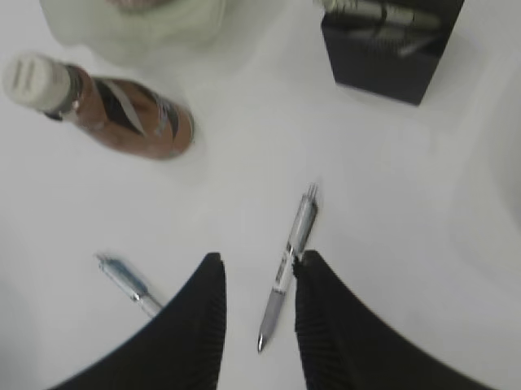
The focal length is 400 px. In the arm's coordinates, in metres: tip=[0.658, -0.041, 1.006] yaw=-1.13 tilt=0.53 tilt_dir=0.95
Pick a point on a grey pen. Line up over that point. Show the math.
Grey pen: pixel (308, 210)
Spot straight below the gripper: (325, 216)
Offset right in the picture: about -0.013 m
Offset up in the picture: about 0.005 m
Picture right, in the arm's axes = (cos(yaw), sin(yaw)) = (cos(-1.13), sin(-1.13)) = (0.427, -0.904)
Picture up, in the arm's axes = (-sin(yaw), cos(yaw)) = (0.904, 0.427)
Move = offset right * picture right + offset up * picture up = -0.013 * (0.427, -0.904) + 0.005 * (0.904, 0.427) = (-0.001, 0.014) m
New position = tip + move = (0.658, -0.041) + (-0.001, 0.014) = (0.657, -0.027) m
Distance to move = sqrt((-0.001)^2 + 0.014^2) = 0.014 m
Lined up already (within 0.02 m)? 0.014 < 0.02, so yes
